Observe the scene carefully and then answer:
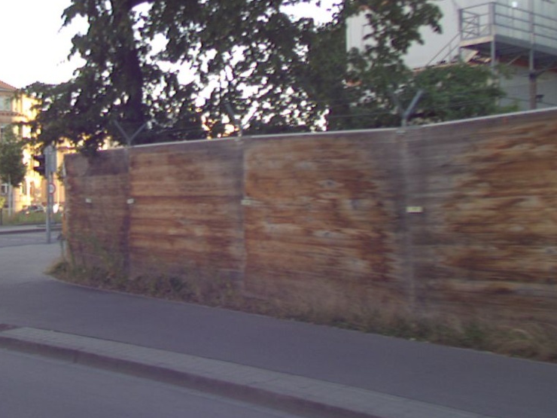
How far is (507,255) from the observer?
775 cm

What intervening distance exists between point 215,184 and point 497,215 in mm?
3826

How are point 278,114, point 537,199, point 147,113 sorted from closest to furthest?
point 537,199 → point 278,114 → point 147,113

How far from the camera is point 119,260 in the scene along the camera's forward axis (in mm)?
11535

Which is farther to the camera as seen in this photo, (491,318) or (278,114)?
(278,114)

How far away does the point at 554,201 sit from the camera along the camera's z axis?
24.4ft

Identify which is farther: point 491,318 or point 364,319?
point 364,319

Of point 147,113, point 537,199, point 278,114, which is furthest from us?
point 147,113

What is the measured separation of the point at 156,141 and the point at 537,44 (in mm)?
17451

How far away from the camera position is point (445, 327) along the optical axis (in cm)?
802

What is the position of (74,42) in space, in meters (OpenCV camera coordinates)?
(-3.41, -2.74, 12.27)

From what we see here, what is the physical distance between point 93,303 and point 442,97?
6356 mm

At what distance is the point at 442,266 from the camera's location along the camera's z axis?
8.19 metres

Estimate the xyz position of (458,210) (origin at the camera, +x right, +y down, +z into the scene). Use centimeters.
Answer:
(171, 1, 806)

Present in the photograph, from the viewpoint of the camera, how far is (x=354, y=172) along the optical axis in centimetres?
888

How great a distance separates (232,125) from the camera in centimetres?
1180

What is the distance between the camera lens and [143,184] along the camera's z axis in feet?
37.2

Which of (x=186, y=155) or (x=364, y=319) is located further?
(x=186, y=155)

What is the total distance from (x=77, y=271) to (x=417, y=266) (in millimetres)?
6350

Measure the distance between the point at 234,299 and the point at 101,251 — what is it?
276cm

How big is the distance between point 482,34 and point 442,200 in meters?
21.2

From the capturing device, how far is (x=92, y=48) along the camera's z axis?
11552 millimetres

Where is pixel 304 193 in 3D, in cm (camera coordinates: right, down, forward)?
(28, -18, 931)
